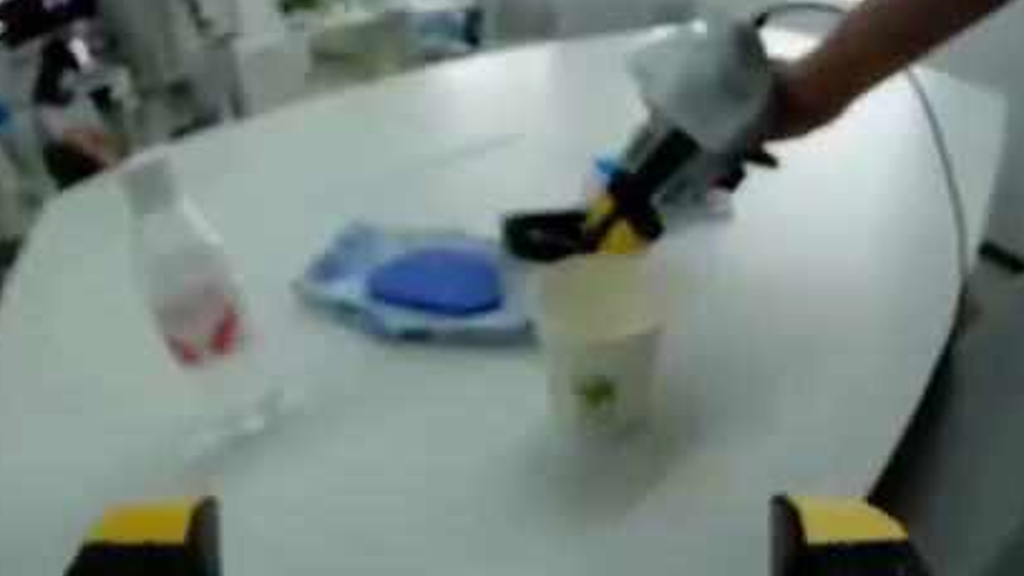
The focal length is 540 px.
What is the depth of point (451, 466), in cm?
27.6
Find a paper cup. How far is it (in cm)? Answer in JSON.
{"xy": [597, 305], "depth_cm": 28.3}
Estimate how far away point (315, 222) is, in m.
0.546
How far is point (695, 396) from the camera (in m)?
0.299
